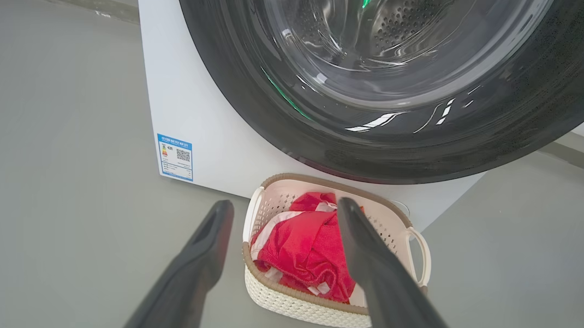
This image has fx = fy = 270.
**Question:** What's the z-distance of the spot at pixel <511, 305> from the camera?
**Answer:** Looks like 24 in.

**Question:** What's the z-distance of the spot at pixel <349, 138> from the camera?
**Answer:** Looks like 17 in.

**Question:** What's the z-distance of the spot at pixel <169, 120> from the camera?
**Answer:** Looks like 19 in.

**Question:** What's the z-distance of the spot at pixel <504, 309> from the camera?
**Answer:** Looks like 23 in.

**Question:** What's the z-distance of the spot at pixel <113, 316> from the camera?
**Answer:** Looks like 14 in.

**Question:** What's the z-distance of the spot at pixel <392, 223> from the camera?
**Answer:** Looks like 21 in.

